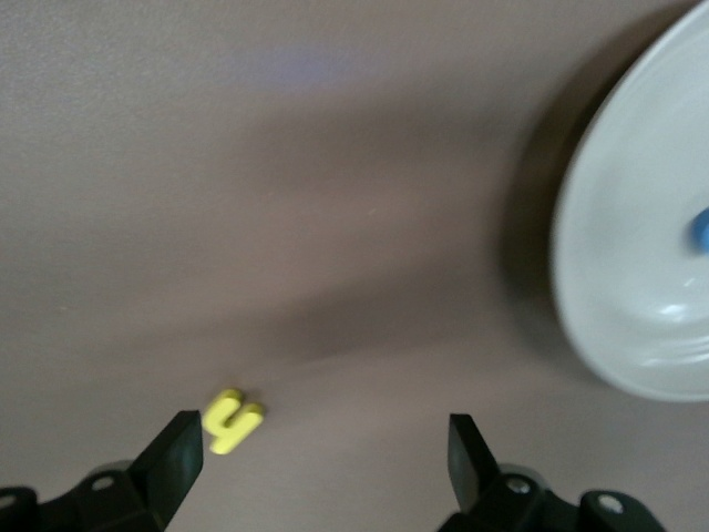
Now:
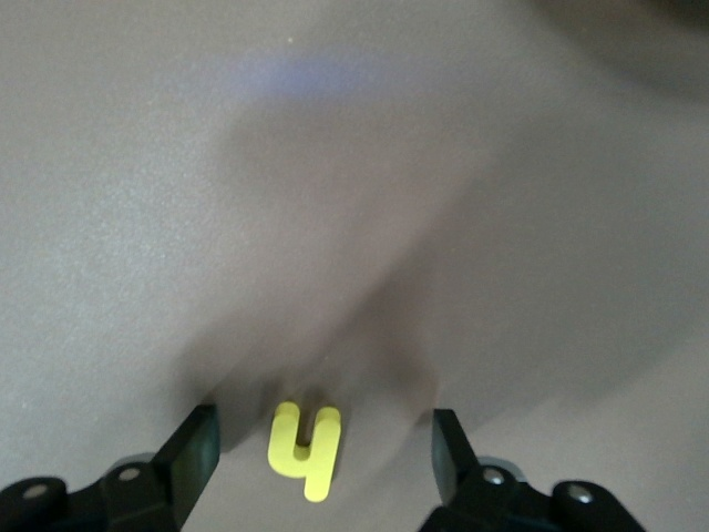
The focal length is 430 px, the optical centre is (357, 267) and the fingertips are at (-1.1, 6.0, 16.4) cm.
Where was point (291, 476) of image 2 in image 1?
[213, 434]
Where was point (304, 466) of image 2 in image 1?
[224, 431]
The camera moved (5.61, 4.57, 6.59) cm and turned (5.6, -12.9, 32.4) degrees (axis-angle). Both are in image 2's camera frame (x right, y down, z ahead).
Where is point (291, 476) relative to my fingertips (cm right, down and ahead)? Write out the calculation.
In image 1: (213, 434)
Lens distortion: small
Without the rotation = (213, 434) rotated by (-5.6, 12.9, -32.4) degrees = (430, 505)
Shift in x = 430 - 291 = 139 px
Pixels from centre = 430 - 357 = 73 px
Depth = (focal length · move right - pixels from centre · move ahead) / shift = (430 · 5.61 - 73 · 6.59) / 139 = (2412.3 - 481.07) / 139 = 1931.23 / 139 = 13.9 cm
Right of the camera = (x - centre x) · depth / focal length = (291 - 357) · 13.9 / 430 = -2.1 cm
Down from the camera = (y - centre y) · depth / focal length = (476 - 267) · 13.9 / 430 = 6.8 cm
Offset = (right, down, depth) - fingertips = (-2.1, 6.8, 13.9) - (-1.1, 6.0, 16.4) = (-1.0, 0.8, -2.5) cm
If I closed now, would that point be between the fingertips? maybe
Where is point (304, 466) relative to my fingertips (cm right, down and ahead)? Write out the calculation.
In image 1: (224, 431)
Lens distortion: small
Without the rotation = (224, 431) rotated by (-5.6, 12.9, -32.4) degrees = (438, 497)
Shift in x = 438 - 304 = 134 px
Pixels from centre = 438 - 357 = 81 px
Depth = (focal length · move right - pixels from centre · move ahead) / shift = (430 · 5.61 - 81 · 6.59) / 134 = (2412.3 - 533.79) / 134 = 1878.51 / 134 = 14.0 cm
Right of the camera = (x - centre x) · depth / focal length = (304 - 357) · 14.0 / 430 = -1.7 cm
Down from the camera = (y - centre y) · depth / focal length = (466 - 267) · 14.0 / 430 = 6.5 cm
Offset = (right, down, depth) - fingertips = (-1.7, 6.5, 14.0) - (-1.1, 6.0, 16.4) = (-0.6, 0.5, -2.4) cm
If I closed now, would that point be between the fingertips? yes
